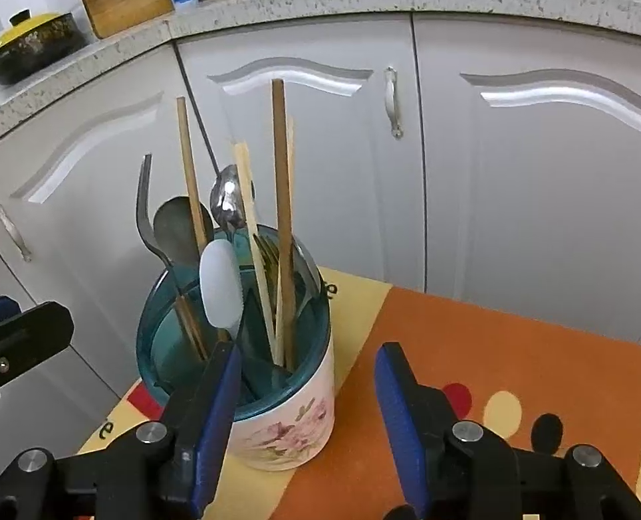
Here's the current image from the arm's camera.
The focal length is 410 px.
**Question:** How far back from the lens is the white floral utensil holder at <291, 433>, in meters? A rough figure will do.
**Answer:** 0.23 m

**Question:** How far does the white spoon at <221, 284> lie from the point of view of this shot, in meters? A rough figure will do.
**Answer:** 0.25 m

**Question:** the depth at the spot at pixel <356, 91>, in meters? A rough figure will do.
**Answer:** 0.57 m

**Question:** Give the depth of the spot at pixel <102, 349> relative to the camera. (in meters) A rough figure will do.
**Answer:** 0.68 m

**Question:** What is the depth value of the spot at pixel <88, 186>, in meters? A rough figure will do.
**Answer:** 0.59 m

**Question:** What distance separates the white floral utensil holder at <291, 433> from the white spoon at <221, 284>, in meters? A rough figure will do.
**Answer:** 0.10 m

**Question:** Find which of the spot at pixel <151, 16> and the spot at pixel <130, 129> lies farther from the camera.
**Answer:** the spot at pixel <151, 16>

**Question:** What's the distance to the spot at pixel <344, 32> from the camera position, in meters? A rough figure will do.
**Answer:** 0.51 m

